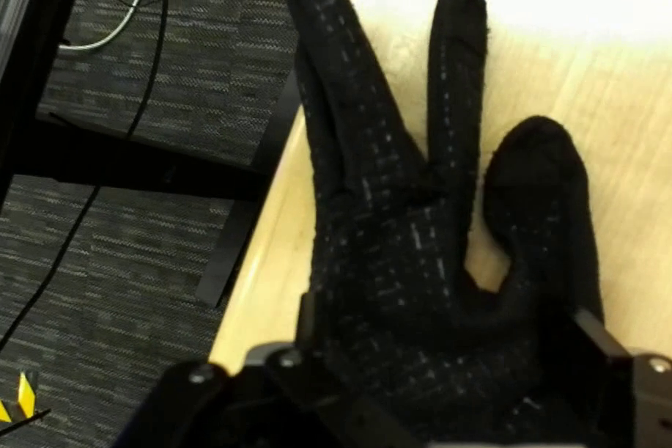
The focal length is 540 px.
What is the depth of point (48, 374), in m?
1.41
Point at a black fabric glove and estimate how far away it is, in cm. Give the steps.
Position in the image: (429, 339)
Opposite edges: (316, 229), (587, 208)
Apparent size = √((587 - 316)² + (229 - 208)²) = 272 px
Physical size ≈ 8.7 cm
Depth = focal length × physical size / apparent size = 540 × 8.7 / 272 = 17.3 cm
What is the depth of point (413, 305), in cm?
16.8
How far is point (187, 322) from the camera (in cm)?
129.2
